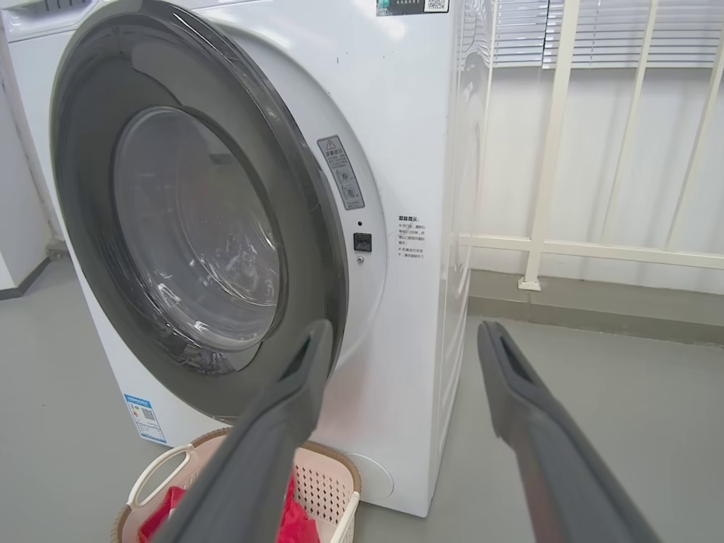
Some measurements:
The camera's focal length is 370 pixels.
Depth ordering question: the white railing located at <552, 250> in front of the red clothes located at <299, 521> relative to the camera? No
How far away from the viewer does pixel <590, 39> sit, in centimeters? Roughly 110.1 centimeters
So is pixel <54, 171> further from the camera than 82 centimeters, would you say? No
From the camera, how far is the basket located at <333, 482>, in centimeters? Roughly 55.4 centimeters
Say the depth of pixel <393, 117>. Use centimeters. Roughly 37.8 centimeters
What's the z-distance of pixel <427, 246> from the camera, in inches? Roughly 16.1 inches
